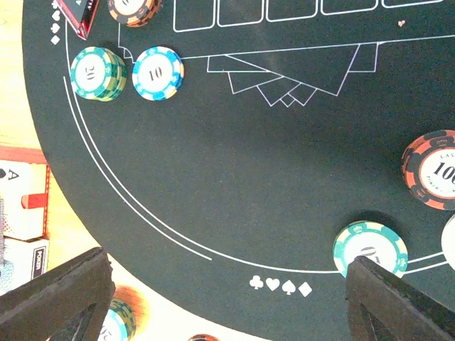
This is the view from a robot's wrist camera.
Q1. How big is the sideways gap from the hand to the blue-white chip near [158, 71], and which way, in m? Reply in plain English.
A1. 0.055 meters to the left, approximately.

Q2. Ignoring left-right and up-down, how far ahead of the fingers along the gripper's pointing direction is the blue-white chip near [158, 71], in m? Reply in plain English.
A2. Still 0.146 meters.

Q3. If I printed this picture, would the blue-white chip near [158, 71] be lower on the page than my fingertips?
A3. No.

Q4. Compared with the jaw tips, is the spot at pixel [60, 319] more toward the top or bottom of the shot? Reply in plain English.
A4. The spot at pixel [60, 319] is nearer the bottom of the shot than the jaw tips.

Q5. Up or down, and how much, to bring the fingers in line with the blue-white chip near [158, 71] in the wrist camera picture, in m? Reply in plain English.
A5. Jog 0.048 meters up.

